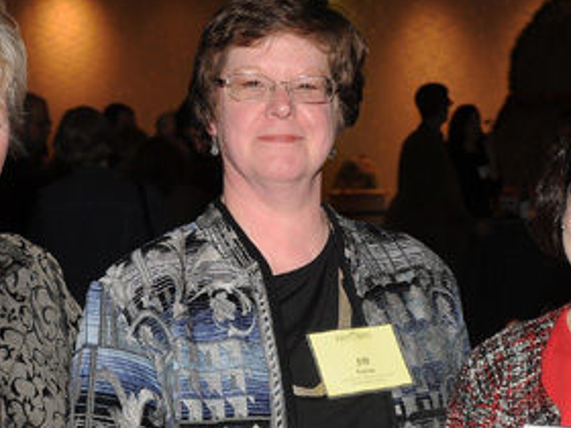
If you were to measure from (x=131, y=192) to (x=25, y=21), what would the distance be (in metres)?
5.27

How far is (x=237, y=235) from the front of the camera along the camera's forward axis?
211 cm

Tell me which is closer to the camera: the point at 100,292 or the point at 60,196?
the point at 100,292

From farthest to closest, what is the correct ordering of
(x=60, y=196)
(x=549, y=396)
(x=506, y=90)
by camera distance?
(x=506, y=90) → (x=60, y=196) → (x=549, y=396)

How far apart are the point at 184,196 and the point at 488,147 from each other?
2.72 meters

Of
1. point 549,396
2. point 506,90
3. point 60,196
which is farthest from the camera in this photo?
point 506,90

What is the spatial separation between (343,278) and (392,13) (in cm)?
671

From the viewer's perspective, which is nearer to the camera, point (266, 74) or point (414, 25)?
point (266, 74)

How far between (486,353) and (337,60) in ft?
2.02

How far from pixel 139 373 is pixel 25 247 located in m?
0.57

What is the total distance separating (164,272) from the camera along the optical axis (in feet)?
6.74

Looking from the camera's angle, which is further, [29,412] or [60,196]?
[60,196]

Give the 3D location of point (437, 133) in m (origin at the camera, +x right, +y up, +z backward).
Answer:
(0.92, 0.49, -6.73)

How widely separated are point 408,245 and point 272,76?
47 cm

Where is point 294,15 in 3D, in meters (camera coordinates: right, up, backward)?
(0.02, 0.36, -2.07)

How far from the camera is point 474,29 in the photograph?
8.64 metres

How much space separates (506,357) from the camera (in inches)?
76.7

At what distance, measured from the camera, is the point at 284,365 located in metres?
2.01

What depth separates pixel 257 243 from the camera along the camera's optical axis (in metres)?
2.14

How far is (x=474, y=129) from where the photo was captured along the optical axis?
25.6ft

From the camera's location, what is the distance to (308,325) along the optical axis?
2111mm

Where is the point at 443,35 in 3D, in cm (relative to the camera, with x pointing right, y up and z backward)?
(123, 139, -867)

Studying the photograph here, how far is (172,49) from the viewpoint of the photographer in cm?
959
